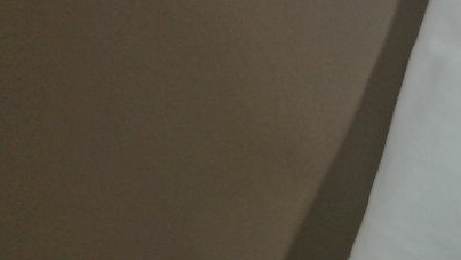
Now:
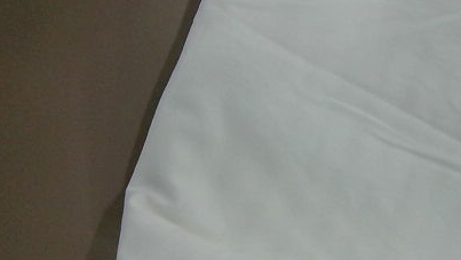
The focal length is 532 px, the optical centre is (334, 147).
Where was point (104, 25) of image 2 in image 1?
out of view
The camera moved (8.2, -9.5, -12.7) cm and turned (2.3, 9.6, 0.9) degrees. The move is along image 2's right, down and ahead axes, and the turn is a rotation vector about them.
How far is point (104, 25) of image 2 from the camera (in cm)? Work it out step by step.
Same point in image 1: out of view, so can't triangulate
Depth ≈ 27.2 cm
